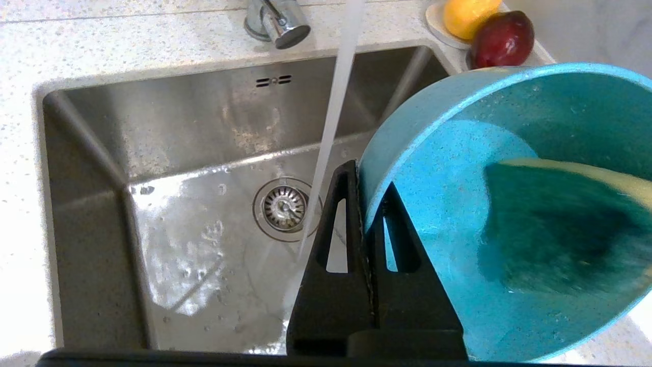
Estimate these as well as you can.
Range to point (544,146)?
16.6 centimetres
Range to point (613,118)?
13.3 centimetres
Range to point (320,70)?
44.7 centimetres
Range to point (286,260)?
52.9 centimetres
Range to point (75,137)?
36.8 centimetres
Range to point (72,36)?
36.3 centimetres
